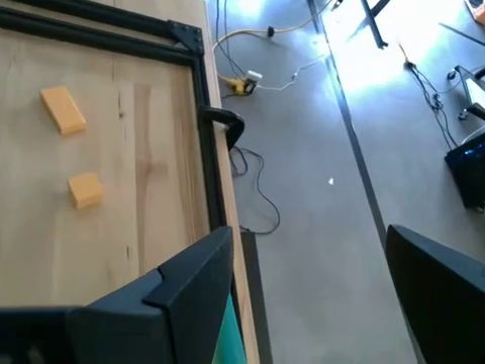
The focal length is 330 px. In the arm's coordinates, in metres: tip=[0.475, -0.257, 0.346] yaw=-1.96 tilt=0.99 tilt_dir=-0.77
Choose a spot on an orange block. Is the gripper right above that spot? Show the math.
Orange block: at (56, 96)
Going straight down, the gripper lands at: (139, 331)
Error right in the picture ≈ -0.161 m
Error up in the picture ≈ 0.265 m
Picture right, in the arm's axes = (cos(yaw), sin(yaw)) = (cos(-1.96), sin(-1.96)) = (-0.379, -0.925)
Picture up, in the arm's axes = (-sin(yaw), cos(yaw)) = (0.925, -0.379)
Move = error right × picture right + error up × picture up = -0.161 × (-0.379, -0.925) + 0.265 × (0.925, -0.379) = (0.306, 0.048) m
Target = tip + move = (0.475, -0.257) + (0.306, 0.048) = (0.781, -0.209) m
Length of the move = √(0.306² + 0.048²) = 0.310 m
Lined up (within 0.02 m)? 0.310 ≥ 0.02, so no
